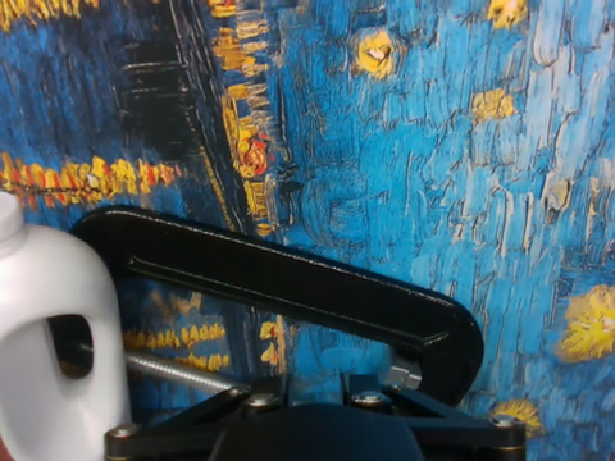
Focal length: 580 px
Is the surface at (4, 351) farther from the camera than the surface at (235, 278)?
No.
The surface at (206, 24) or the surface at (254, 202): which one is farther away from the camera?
The surface at (254, 202).
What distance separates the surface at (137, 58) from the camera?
~328mm.
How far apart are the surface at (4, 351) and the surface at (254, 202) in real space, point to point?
~161mm.
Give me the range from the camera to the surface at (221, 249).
~376mm.
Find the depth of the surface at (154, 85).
~335mm.
